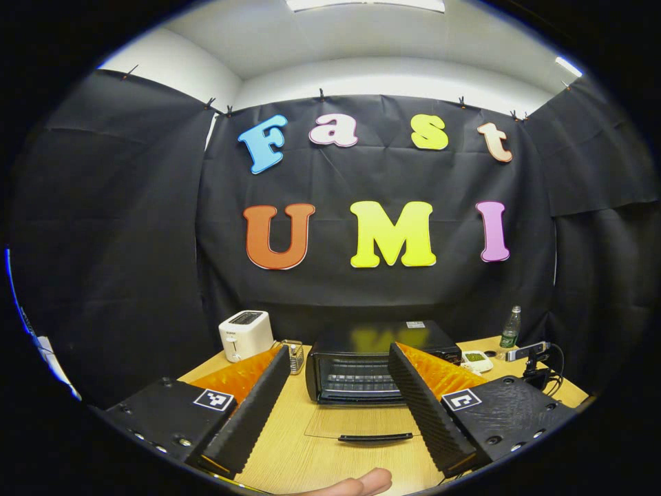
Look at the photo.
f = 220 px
the camera and the white toaster located at (245, 335) more than 100 cm apart? True or false?
False.

Is the camera more than 200 cm away from the point at (204, 232)? True or false?
False.

